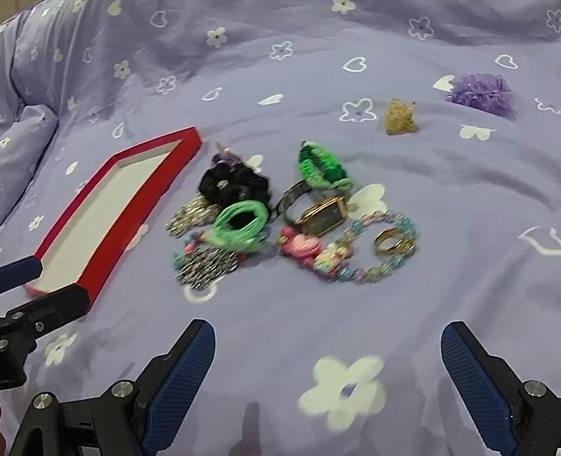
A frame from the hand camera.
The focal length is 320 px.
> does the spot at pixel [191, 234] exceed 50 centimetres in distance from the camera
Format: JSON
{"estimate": false}
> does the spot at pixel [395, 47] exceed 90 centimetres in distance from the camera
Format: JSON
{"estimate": false}
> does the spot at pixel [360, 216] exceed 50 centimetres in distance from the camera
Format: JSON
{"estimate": false}
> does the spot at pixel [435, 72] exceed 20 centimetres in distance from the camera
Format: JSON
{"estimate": true}
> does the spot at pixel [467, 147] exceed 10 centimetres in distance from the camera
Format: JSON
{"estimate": true}
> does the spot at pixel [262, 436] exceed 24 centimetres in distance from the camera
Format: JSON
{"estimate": false}
